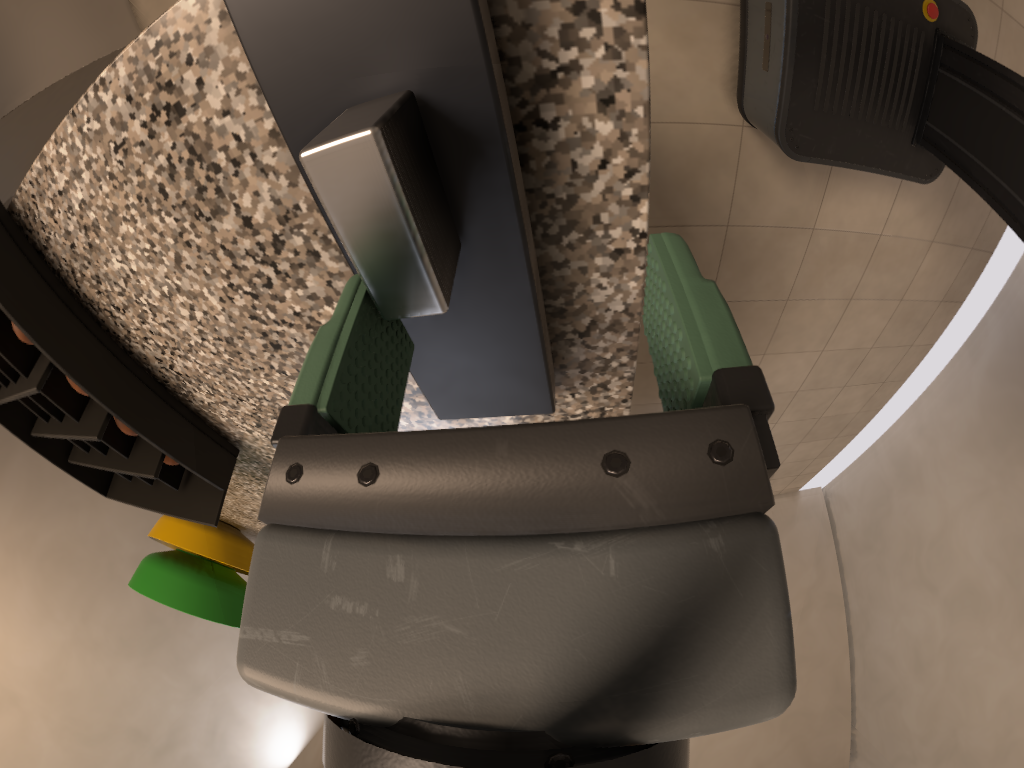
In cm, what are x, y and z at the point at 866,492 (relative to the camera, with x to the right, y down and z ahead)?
(259.3, 79.4, 210.5)

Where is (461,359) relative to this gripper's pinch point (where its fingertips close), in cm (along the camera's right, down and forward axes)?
(-2.5, 1.7, 6.3)

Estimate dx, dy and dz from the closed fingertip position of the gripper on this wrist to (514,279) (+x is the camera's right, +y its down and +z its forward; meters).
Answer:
(0.000, -0.010, 0.022)

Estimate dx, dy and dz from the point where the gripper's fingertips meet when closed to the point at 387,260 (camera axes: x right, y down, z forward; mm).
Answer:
(-35, -4, -26)

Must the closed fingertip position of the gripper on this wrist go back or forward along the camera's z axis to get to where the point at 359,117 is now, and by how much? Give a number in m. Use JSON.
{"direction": "back", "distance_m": 0.048}

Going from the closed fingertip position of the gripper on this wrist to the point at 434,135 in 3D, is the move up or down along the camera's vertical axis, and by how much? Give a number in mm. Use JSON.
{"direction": "up", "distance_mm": 44}

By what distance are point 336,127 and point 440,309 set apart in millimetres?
60

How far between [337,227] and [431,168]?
0.035m

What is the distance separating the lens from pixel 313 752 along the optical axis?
1.914m

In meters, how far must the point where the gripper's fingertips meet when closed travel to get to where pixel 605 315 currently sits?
0.088

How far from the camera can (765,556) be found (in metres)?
0.048

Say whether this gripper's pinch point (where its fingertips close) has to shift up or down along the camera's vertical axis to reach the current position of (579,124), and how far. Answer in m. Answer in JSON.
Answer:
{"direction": "up", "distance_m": 0.063}

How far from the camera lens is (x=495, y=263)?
0.144m

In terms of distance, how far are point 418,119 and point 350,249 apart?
4.2 cm

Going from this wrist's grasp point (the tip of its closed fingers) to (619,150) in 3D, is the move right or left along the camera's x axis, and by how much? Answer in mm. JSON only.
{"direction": "right", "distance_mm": 38}

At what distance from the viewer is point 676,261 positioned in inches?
3.80

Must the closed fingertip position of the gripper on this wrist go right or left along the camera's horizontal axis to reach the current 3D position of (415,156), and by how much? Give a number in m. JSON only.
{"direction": "left", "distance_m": 0.027}

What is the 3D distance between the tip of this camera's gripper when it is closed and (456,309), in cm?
4.3

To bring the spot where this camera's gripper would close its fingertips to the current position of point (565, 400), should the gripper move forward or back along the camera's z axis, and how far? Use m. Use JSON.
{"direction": "forward", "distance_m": 0.140}

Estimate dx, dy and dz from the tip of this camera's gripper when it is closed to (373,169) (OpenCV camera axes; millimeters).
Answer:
(-33, -20, -48)
